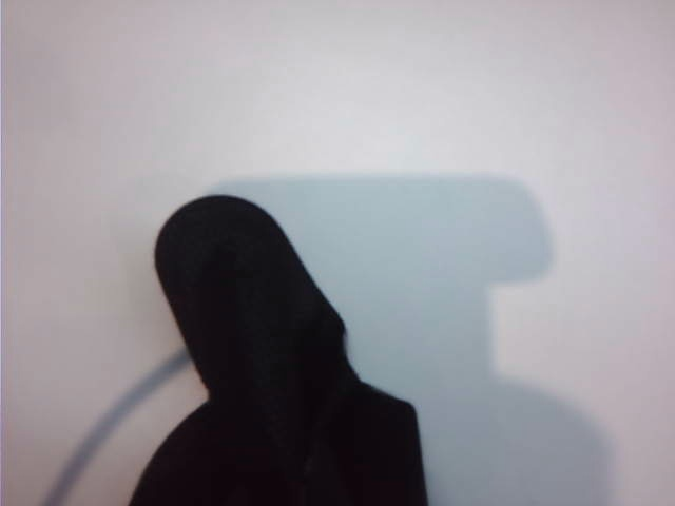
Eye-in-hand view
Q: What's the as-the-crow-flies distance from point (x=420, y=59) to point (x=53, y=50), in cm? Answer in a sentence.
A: The segment joining point (x=420, y=59) and point (x=53, y=50) has a length of 8.4 cm.
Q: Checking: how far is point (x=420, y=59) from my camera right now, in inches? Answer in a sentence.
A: Relative to the camera, point (x=420, y=59) sits at a depth of 4.3 in.
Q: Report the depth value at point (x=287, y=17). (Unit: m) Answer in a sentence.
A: Relative to the camera, point (x=287, y=17) sits at a depth of 0.111 m.
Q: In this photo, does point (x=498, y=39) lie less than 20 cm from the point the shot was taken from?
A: yes
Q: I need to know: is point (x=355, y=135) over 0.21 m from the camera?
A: no
